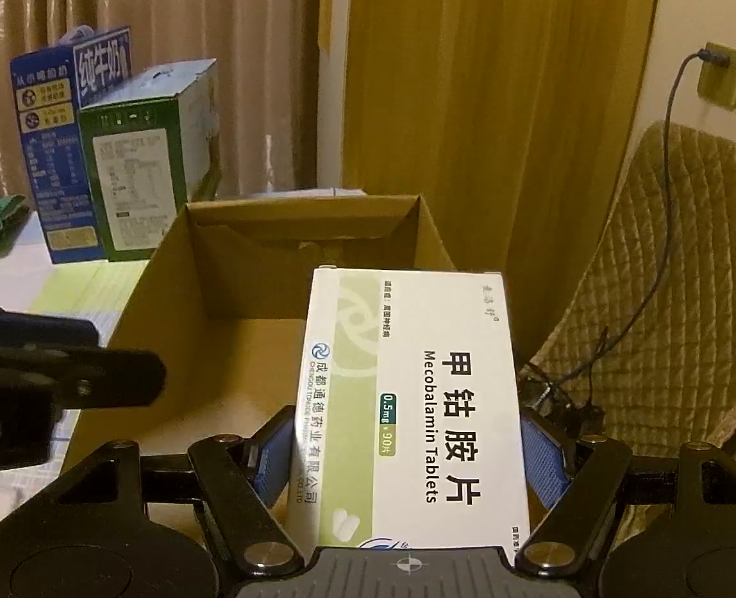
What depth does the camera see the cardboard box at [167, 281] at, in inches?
13.9 inches.
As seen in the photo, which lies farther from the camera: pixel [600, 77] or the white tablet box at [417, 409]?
Pixel [600, 77].
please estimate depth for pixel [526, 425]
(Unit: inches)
4.9 inches.
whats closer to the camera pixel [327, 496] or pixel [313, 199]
Pixel [327, 496].
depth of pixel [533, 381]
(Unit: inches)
33.7 inches.
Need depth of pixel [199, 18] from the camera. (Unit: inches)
47.2 inches.
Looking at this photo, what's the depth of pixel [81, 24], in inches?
43.8 inches.
